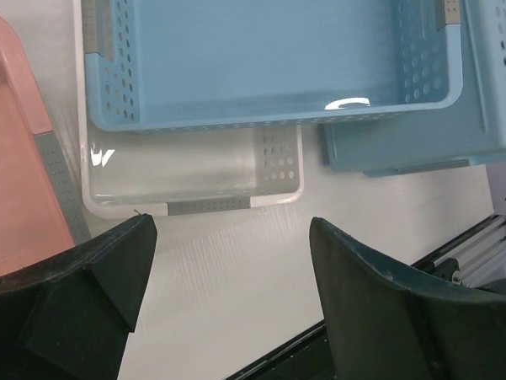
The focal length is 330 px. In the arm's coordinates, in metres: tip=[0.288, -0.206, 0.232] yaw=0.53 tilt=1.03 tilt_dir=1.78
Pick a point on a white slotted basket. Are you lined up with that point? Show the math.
White slotted basket: pixel (190, 178)
Going straight down, the gripper lands at: (158, 213)
Gap right in the image ~ 0.055 m
Gap up in the image ~ 0.037 m
Image right, in the arm's axes = (cos(yaw), sin(yaw)) = (cos(0.53), sin(0.53)) = (0.863, 0.506)
Image up, in the arm's axes = (-sin(yaw), cos(yaw)) = (-0.506, 0.863)
Move = gap right * image right + gap up * image up = 0.055 * (0.863, 0.506) + 0.037 * (-0.506, 0.863) = (0.029, 0.060) m
Goal = tip + move = (0.288, -0.206) + (0.029, 0.060) = (0.317, -0.146) m
Length of the move = sqrt(0.029**2 + 0.060**2) = 0.067 m
Lined up (within 0.02 m)? 0.067 >= 0.02, so no
